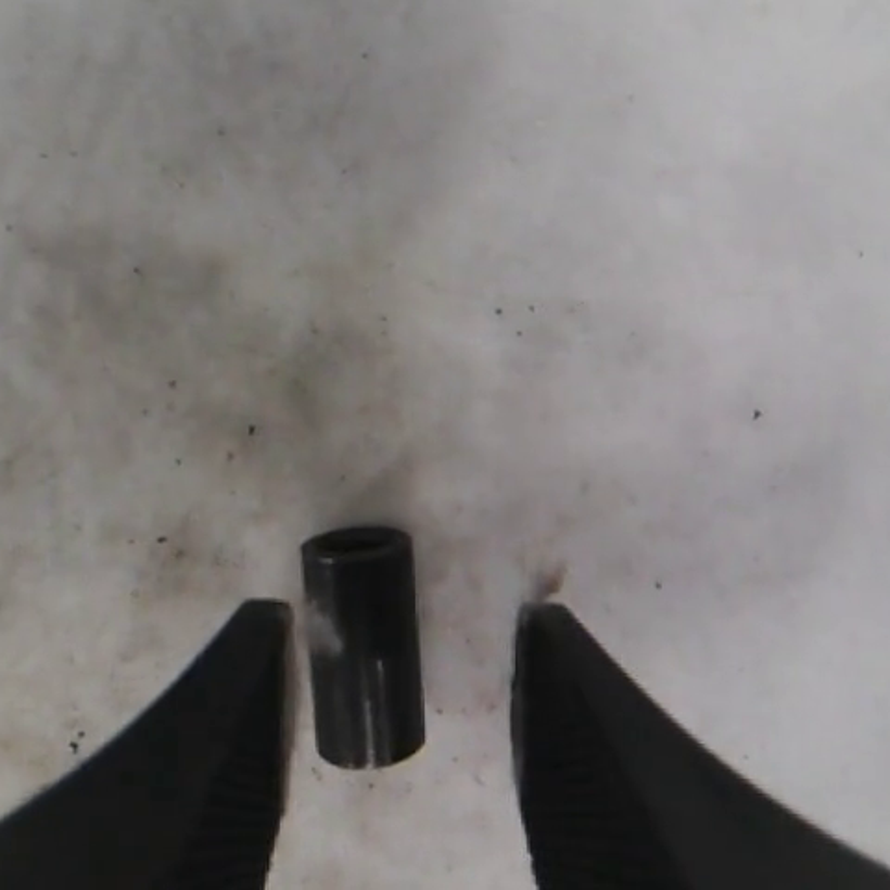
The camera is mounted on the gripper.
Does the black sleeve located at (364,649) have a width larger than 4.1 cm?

no

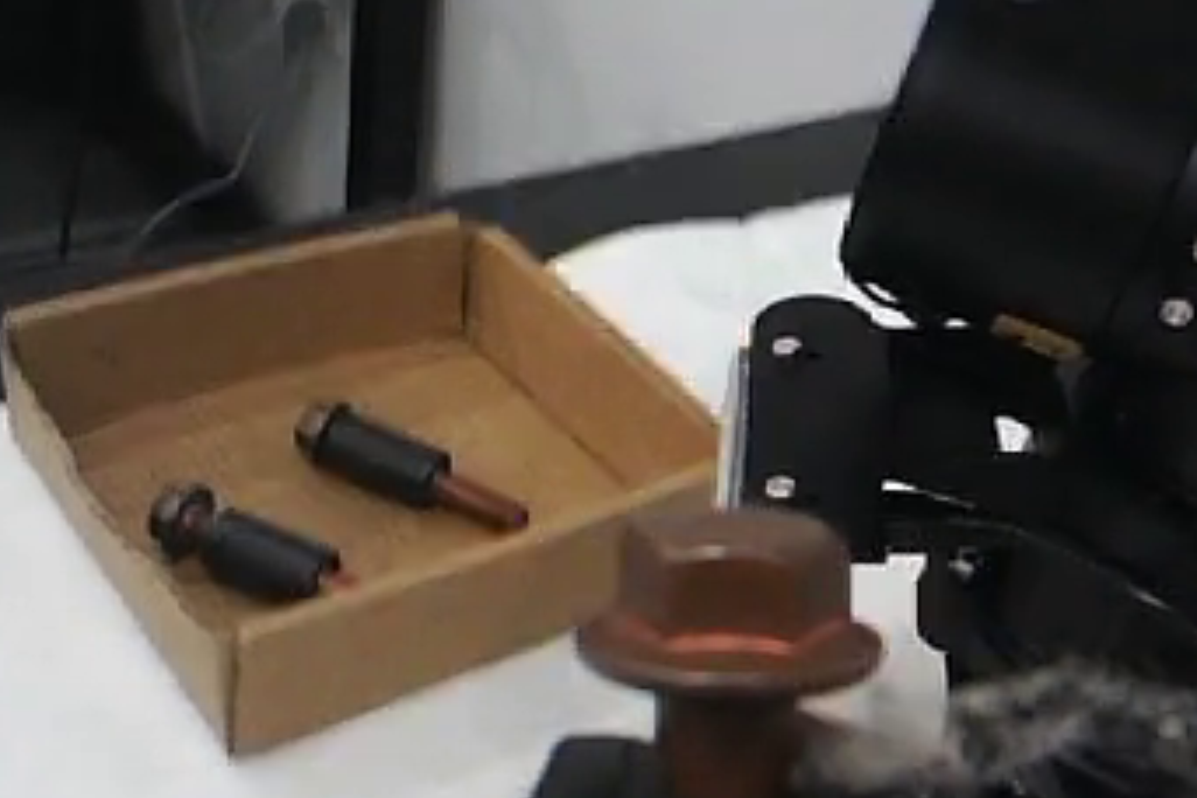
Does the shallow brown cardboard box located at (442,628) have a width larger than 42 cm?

no

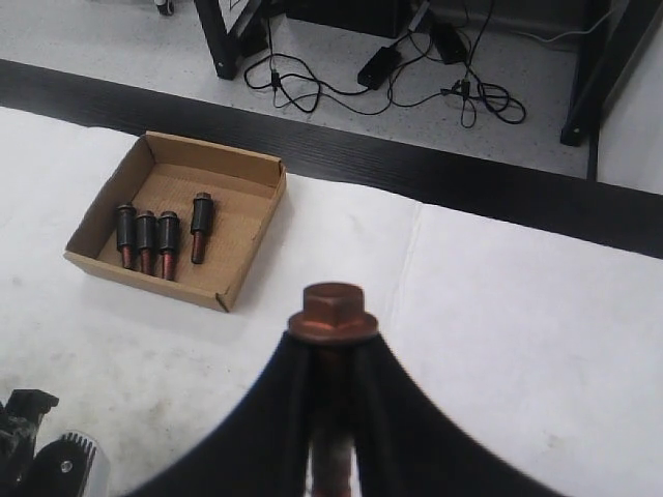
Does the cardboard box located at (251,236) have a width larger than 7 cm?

yes

